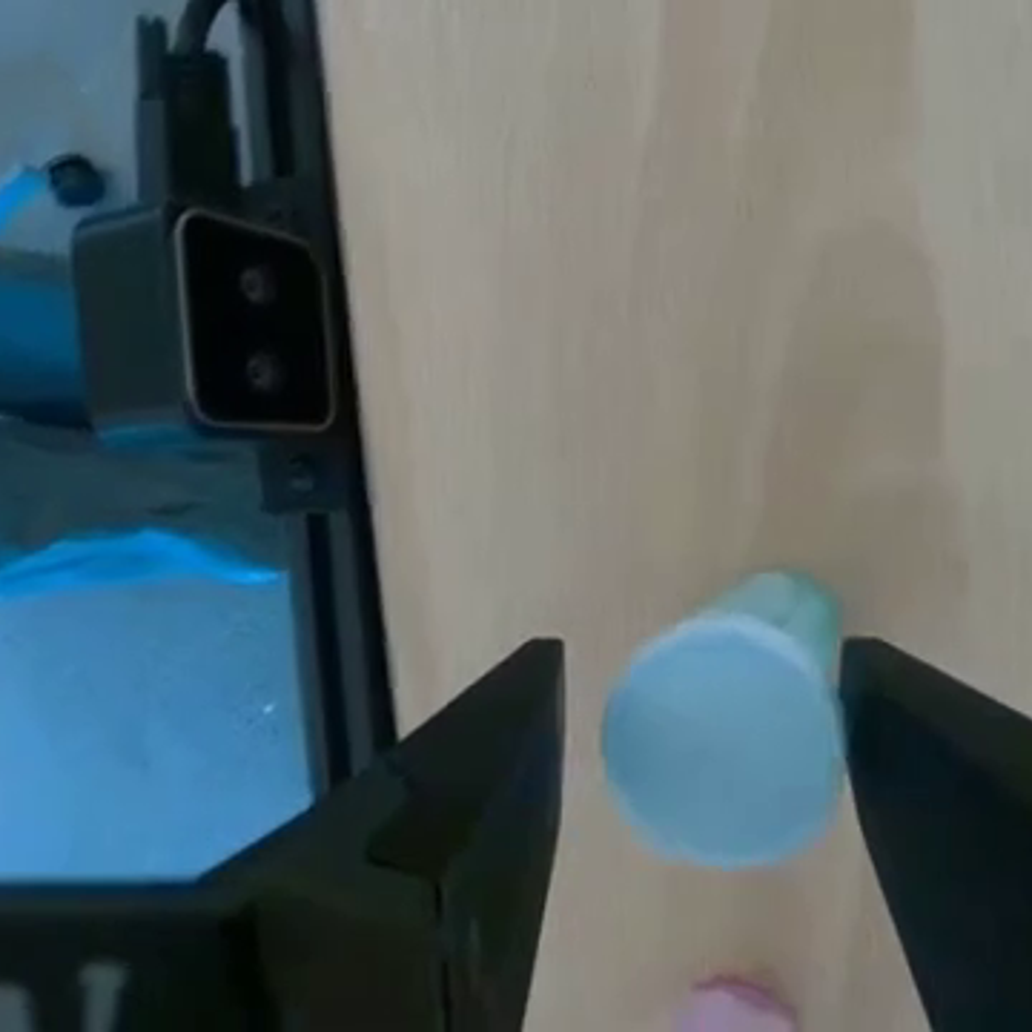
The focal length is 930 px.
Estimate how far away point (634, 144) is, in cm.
15.7
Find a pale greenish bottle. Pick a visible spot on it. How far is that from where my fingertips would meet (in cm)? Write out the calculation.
Where the fingertips would meet: at (715, 668), depth ≈ 10.9 cm
Pale greenish bottle: at (718, 743), depth ≈ 8.7 cm
Ahead = object depth - fingertip depth = 8.7 - 10.9 = -2.2 cm
Right of the fingertips ≈ -0.2 cm
Down from the fingertips ≈ 0.3 cm
Total distance = √(ahead² + right² + down²) = √((-2.2)² + (-0.2)² + 0.3²) = 2.2 cm
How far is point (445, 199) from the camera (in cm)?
16.7
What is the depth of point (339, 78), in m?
0.171
